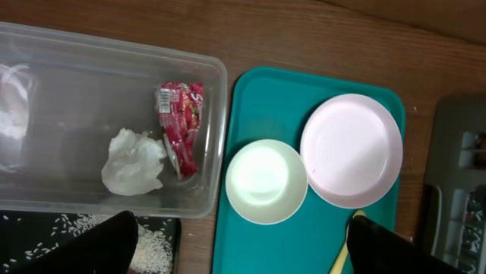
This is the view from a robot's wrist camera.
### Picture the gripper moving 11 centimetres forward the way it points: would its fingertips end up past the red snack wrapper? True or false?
false

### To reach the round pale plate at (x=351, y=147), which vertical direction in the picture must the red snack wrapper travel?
down

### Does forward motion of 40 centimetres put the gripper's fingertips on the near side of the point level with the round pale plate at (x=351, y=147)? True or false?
false

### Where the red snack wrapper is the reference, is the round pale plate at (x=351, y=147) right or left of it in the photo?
right

